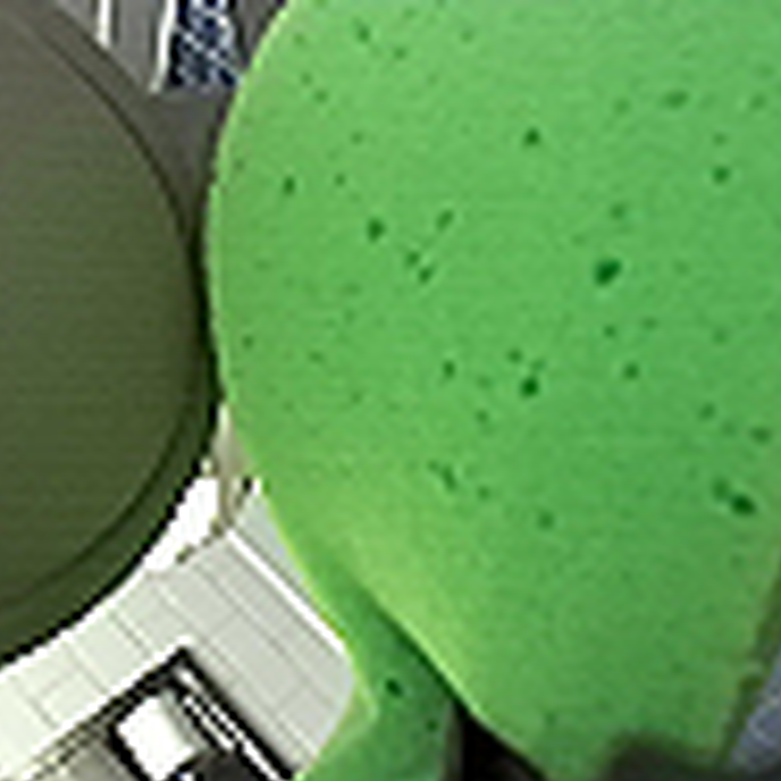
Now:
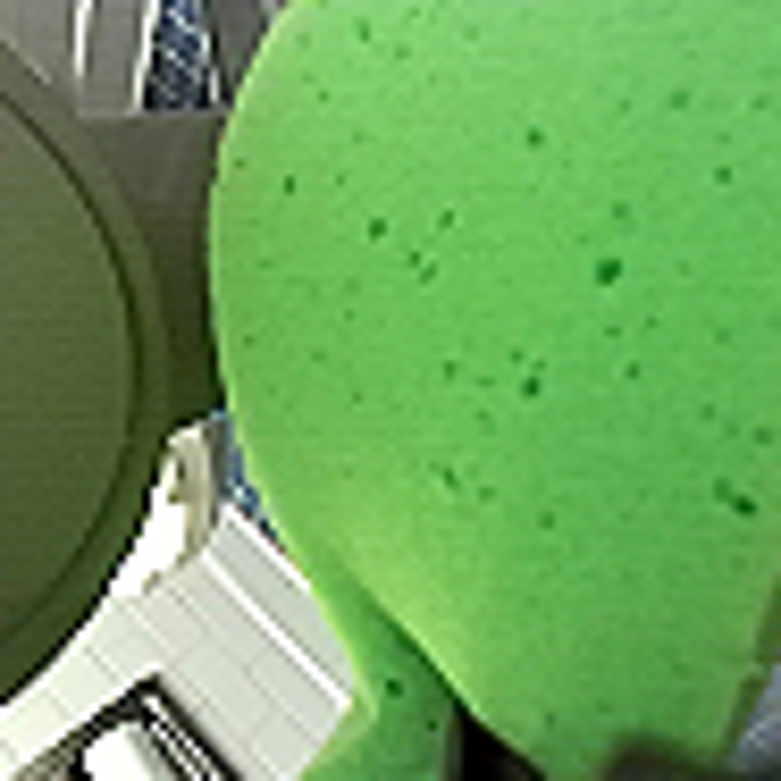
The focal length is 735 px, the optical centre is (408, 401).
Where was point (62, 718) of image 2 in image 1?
[96, 691]
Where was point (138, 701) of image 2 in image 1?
[171, 675]
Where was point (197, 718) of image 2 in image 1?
[230, 692]
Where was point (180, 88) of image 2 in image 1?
[199, 70]
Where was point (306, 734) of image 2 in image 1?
[333, 708]
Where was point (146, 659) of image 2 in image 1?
[179, 634]
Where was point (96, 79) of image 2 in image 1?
[118, 67]
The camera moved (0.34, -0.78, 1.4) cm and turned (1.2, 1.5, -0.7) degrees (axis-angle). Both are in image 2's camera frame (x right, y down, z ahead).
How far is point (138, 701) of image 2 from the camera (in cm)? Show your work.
In image 1: (171, 675)
Lens distortion: small
Corrected for the turn = (171, 675) rotated by (-1.2, -1.5, 0.7) degrees = (144, 692)
Disparity in y = 692 − 701 = -9 px, too small to triangulate
Depth ≈ 107.4 cm
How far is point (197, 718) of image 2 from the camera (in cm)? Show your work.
In image 1: (230, 692)
Lens distortion: small
Corrected for the turn = (230, 692) rotated by (-1.2, -1.5, 0.7) degrees = (204, 710)
Disparity in y = 710 − 718 = -8 px, too small to triangulate
Depth ≈ 107.5 cm
